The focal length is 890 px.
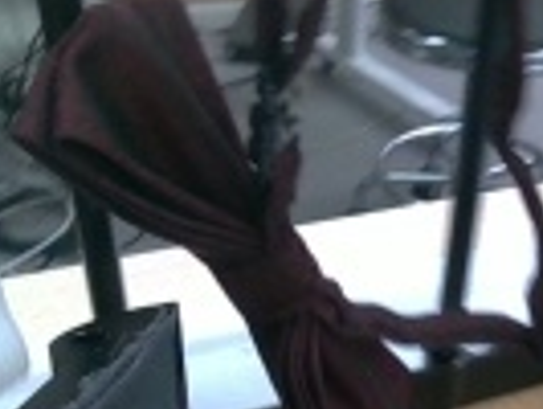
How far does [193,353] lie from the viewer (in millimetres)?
306

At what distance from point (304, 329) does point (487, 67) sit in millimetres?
76

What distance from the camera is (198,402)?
284 millimetres

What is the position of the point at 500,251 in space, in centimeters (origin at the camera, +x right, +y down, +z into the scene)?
(9.3, 1.9, 35.1)

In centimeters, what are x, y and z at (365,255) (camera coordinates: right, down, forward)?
(4.0, 2.2, 37.5)

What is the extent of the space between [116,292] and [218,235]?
0.053 metres

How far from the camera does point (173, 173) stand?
0.158 meters

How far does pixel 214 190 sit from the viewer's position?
159mm

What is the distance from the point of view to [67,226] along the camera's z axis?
5.039 feet

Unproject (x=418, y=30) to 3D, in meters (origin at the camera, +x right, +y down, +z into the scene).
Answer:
(0.202, -0.234, 1.217)

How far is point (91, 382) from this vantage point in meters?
0.082

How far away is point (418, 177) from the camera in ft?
5.004

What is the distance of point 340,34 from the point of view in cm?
207.2

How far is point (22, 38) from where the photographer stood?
2227mm
